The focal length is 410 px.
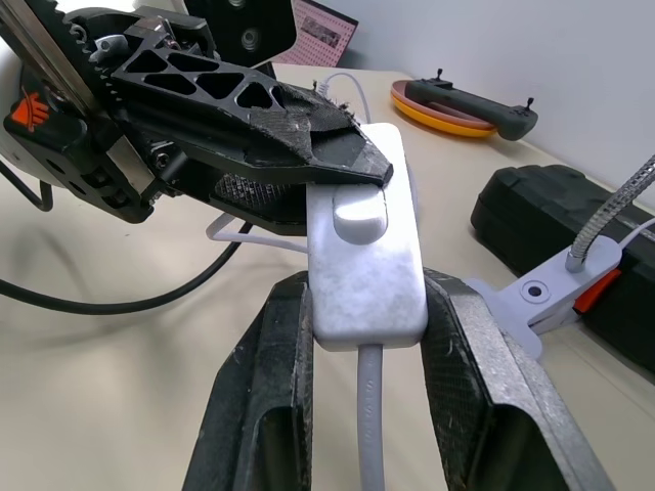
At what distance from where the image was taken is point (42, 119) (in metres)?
0.10

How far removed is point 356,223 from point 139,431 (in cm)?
15.2

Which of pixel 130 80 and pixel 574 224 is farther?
pixel 574 224

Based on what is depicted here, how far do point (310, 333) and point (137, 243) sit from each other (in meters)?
0.22

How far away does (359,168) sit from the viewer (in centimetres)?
9.4

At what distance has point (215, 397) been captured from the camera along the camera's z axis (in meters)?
0.06

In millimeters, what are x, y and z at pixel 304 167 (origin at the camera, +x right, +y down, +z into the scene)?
(-4, -18, 94)

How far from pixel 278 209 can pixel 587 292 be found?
0.25 metres

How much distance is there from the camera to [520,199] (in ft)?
1.07

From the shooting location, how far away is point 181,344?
216mm

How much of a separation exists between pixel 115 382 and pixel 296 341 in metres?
0.16

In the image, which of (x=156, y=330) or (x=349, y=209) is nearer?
(x=349, y=209)

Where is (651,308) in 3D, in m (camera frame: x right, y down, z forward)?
(0.210, 0.040, 0.255)

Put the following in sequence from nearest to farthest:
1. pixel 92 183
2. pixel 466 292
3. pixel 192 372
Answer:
pixel 466 292
pixel 92 183
pixel 192 372

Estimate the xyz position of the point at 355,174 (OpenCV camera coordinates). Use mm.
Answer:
(8, -16, 93)

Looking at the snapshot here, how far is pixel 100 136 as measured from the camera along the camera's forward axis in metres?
0.11

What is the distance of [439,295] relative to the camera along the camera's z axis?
3.19 inches

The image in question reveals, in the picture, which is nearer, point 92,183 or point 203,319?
point 92,183

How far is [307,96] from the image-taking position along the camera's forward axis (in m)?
0.10

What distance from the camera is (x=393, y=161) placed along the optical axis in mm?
102

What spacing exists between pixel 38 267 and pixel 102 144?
0.551 feet

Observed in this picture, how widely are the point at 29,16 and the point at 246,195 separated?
0.07 m

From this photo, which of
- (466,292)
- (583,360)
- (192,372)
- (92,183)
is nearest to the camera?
(466,292)
